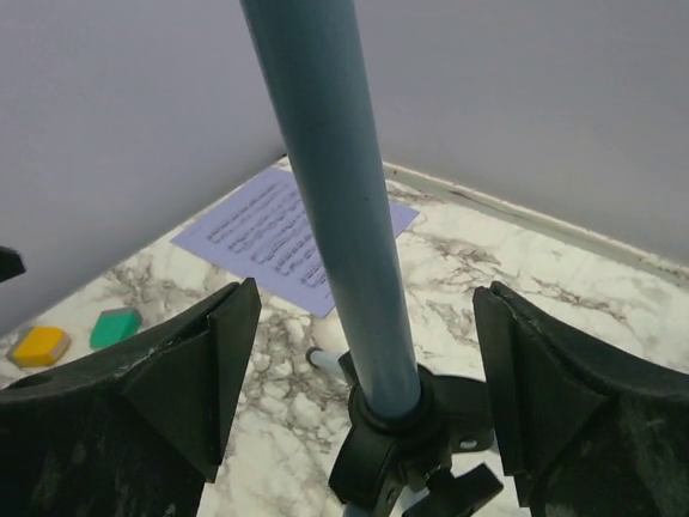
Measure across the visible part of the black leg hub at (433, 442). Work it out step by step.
Real size ~ 5.0 cm
Edges: (348, 434), (488, 448)
Size in pixels = sqrt((488 - 348)**2 + (448 - 434)**2) = 141 px
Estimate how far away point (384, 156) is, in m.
0.764
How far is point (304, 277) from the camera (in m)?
0.578
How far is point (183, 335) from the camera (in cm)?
10.2
